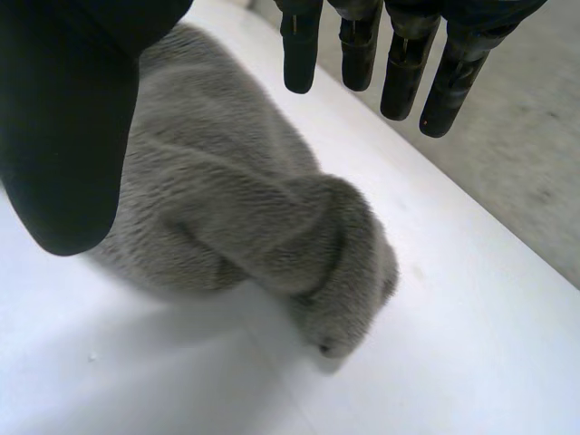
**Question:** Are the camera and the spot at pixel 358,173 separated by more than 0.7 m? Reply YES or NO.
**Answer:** NO

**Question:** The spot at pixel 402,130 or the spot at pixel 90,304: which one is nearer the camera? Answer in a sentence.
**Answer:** The spot at pixel 90,304 is closest.

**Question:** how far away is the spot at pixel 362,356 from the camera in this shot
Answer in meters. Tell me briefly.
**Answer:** 0.229 m.

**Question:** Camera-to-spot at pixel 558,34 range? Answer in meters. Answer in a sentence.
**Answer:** It's about 0.511 m away.

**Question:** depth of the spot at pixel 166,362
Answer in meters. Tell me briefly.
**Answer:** Maybe 0.168 m.

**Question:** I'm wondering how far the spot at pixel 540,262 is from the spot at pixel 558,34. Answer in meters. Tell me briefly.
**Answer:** Estimated: 0.335 m.

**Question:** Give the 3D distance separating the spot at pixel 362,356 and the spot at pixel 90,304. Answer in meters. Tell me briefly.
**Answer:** ~0.162 m

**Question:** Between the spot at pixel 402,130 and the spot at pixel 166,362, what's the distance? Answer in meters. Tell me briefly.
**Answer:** Estimated: 0.633 m.

